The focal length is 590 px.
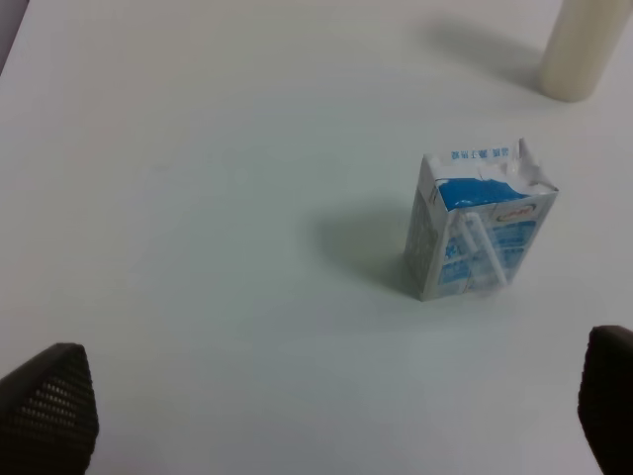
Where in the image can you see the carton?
(479, 224)

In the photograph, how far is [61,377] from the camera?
10.5cm

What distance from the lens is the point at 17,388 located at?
0.313 ft

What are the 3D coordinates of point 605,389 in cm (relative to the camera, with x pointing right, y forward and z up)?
(5.4, 11.2, -2.8)

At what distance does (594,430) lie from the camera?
117mm

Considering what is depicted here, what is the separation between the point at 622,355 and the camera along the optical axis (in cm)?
10.6

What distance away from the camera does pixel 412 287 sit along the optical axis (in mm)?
352

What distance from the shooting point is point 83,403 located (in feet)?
0.37

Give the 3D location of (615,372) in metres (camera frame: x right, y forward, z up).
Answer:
(0.054, 0.109, -0.024)

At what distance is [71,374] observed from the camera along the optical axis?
0.11m

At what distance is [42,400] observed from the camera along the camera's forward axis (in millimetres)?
98
